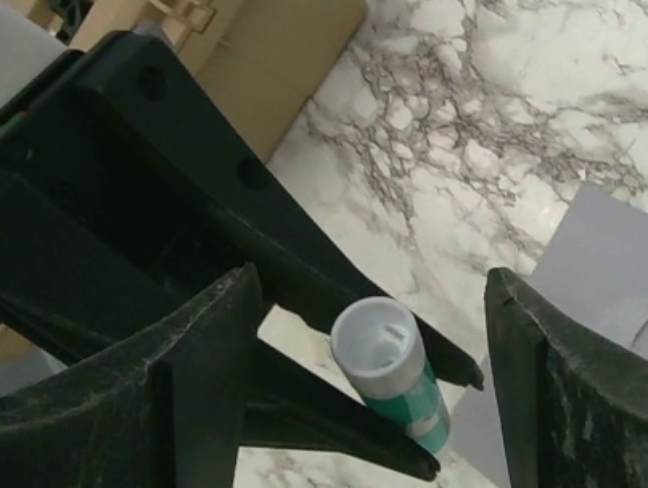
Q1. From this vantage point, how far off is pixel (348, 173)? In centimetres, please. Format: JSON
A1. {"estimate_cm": 58.0}

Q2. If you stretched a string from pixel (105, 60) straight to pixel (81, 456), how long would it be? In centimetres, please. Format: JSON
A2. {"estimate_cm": 10.6}

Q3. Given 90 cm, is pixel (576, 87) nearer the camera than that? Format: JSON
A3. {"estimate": true}

